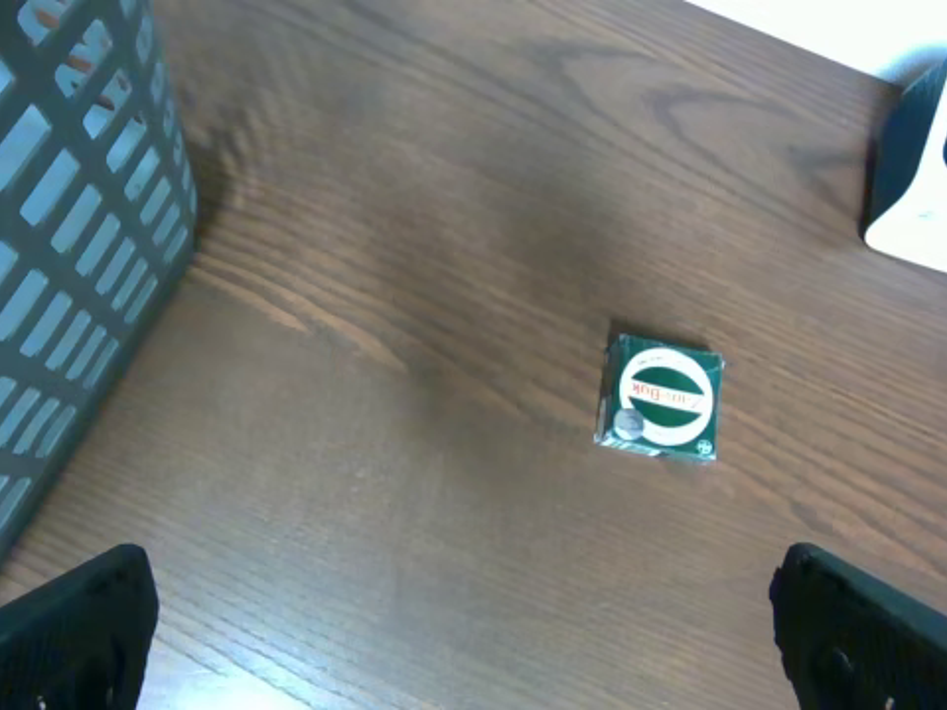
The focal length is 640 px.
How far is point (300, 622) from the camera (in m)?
0.335
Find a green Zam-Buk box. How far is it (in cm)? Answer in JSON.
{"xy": [661, 377], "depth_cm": 36.6}
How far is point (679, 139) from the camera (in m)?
0.448
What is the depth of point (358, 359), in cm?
37.7
